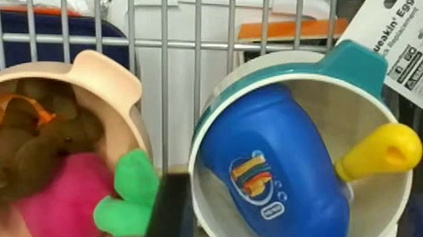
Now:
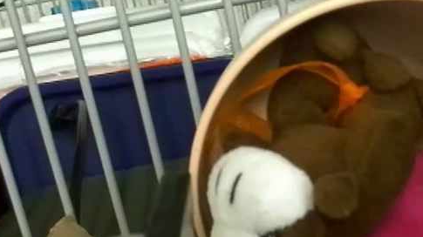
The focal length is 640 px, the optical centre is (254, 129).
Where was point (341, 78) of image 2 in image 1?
[39, 108]
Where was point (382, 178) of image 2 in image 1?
[32, 170]
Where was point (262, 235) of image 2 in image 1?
out of view
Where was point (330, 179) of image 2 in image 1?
out of view
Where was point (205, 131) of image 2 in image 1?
out of view
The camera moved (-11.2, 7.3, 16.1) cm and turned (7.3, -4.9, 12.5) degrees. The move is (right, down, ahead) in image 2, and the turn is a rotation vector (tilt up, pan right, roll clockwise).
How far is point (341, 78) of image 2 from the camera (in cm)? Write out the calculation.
In image 1: (39, 108)
Lens distortion: small
With the camera's turn undone = (39, 108) rotated by (-7.3, 4.9, -12.5) degrees = (106, 229)
Parallax in x = 106 - 341 = -235 px
Pixels from centre = 106 - 254 = -148 px
Depth = (focal length * move right - pixels from centre * move ahead) / parallax = (640 * (-11.2) - (-148) * 16.1) / (-235) = (-7168 - (-2382.8)) / (-235) = -4785.2 / (-235) = 20.4 cm
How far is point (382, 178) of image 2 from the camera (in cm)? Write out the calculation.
In image 1: (32, 170)
Lens distortion: small
With the camera's turn undone = (32, 170) rotated by (-7.3, 4.9, -12.5) degrees = (110, 292)
Parallax in x = 110 - 382 = -272 px
Pixels from centre = 110 - 254 = -144 px
Depth = (focal length * move right - pixels from centre * move ahead) / parallax = (640 * (-11.2) - (-144) * 16.1) / (-272) = (-7168 - (-2318.4)) / (-272) = -4849.6 / (-272) = 17.8 cm
